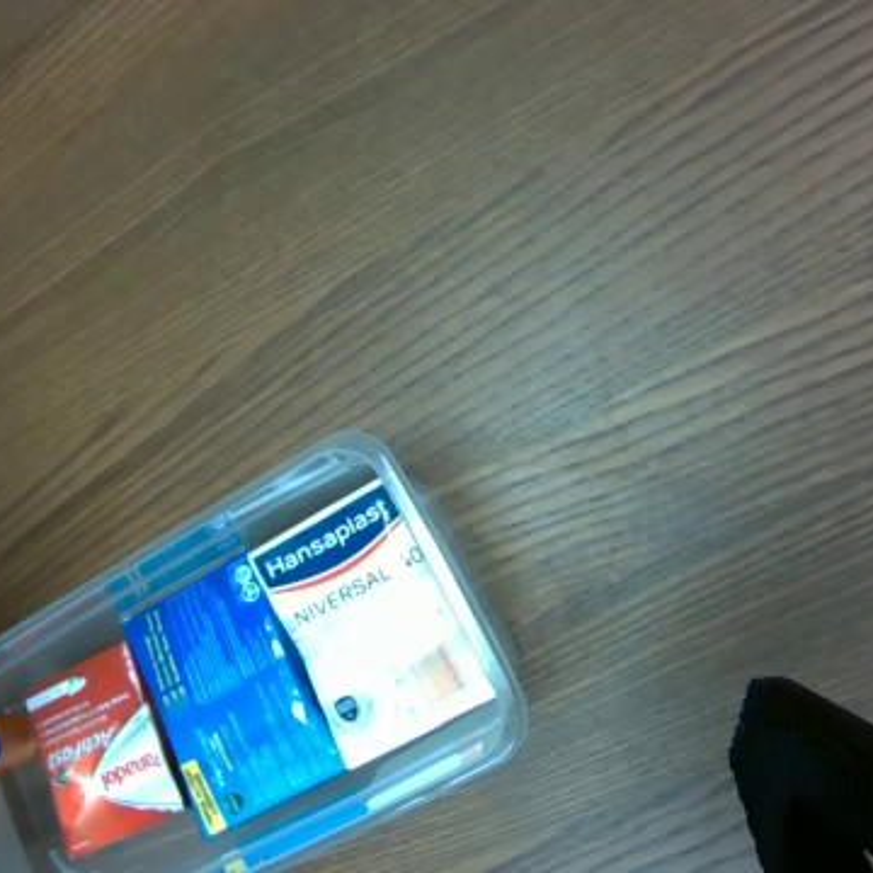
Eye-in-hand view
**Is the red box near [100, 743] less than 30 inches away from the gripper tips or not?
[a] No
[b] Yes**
[b]

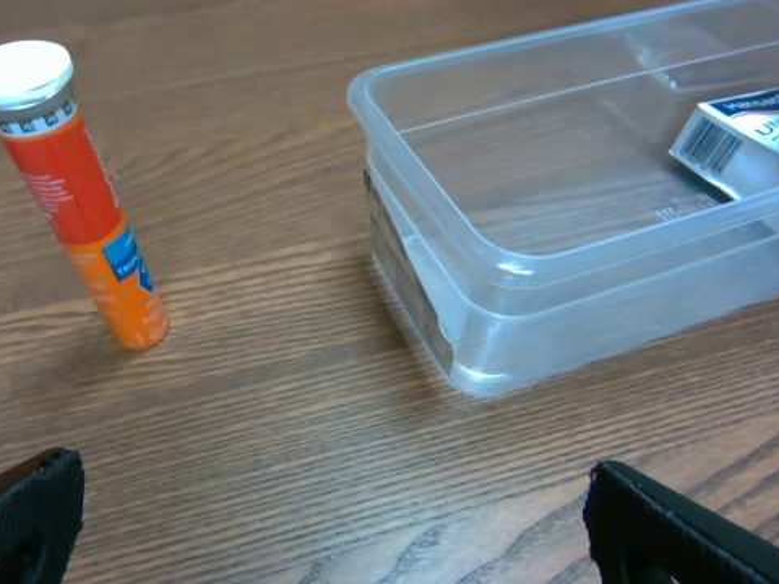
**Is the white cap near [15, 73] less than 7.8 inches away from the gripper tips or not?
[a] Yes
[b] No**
[a]

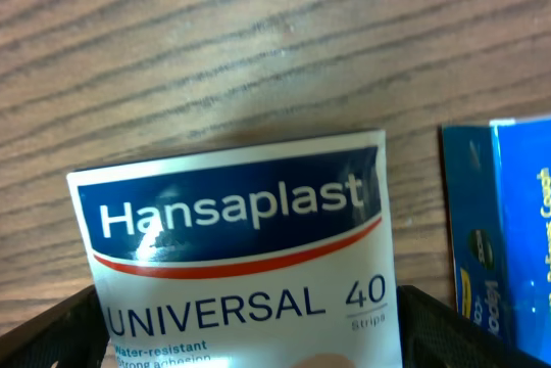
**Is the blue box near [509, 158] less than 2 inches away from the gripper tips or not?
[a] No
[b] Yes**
[a]

